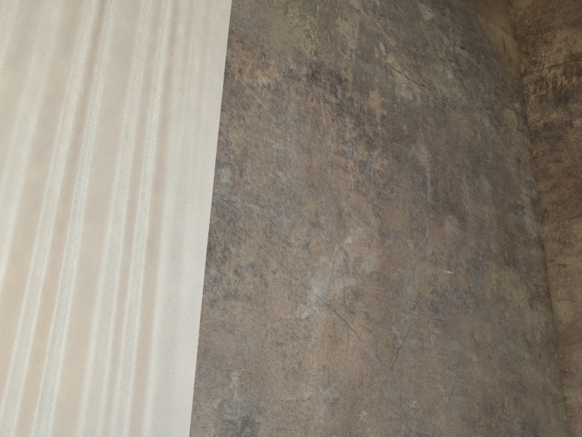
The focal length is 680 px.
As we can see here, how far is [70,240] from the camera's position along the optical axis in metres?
3.85

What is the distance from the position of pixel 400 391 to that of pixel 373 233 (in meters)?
1.35

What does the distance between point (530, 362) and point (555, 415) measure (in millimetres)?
546

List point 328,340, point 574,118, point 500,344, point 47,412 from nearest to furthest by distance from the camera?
1. point 47,412
2. point 328,340
3. point 500,344
4. point 574,118

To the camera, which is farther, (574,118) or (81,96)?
(574,118)

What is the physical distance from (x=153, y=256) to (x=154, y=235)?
5.9 inches

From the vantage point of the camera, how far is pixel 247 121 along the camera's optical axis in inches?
212

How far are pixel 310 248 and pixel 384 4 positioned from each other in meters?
3.27

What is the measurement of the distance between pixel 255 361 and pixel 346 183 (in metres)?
1.93

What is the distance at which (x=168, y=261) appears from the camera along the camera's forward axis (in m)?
4.19

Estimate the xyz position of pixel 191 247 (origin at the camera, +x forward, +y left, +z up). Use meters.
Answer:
(4.38, 0.63, -0.19)

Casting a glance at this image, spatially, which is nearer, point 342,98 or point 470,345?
point 470,345

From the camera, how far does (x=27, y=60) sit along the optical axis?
4.29 m

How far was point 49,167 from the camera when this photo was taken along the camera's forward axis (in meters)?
4.01

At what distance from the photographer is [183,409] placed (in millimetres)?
3816

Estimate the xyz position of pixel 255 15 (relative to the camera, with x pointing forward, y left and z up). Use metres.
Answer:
(6.00, 0.29, 1.65)

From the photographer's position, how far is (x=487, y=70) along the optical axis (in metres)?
8.03

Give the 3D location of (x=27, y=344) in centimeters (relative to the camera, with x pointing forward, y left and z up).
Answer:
(346, 135, -64)

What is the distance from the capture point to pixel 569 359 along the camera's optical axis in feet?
21.0

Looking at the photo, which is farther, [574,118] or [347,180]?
[574,118]

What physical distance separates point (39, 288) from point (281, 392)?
5.52 feet

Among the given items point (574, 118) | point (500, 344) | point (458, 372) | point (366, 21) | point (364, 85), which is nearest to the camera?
point (458, 372)

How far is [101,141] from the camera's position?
14.3 ft
